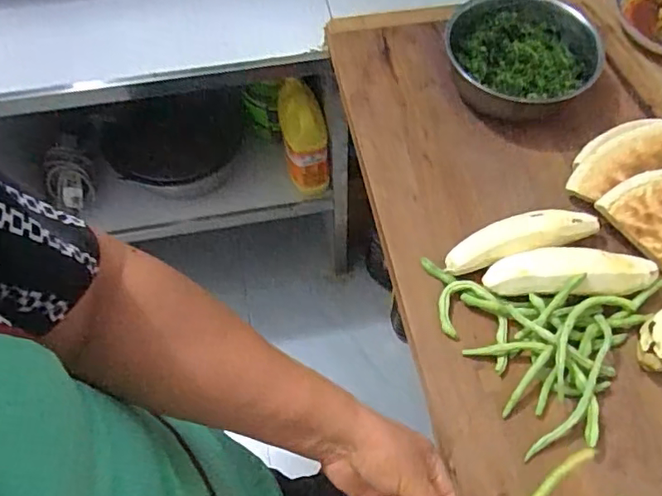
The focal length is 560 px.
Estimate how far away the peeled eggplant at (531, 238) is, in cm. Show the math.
Edges: (444, 262), (597, 218)
Physical size ≈ 18.8 cm
Size in pixels = √((597 − 444)² + (262 − 218)²) = 159 px
Depth = focal length × physical size ÷ size in pixels = 560 × 18.8 ÷ 159 = 66.2 cm
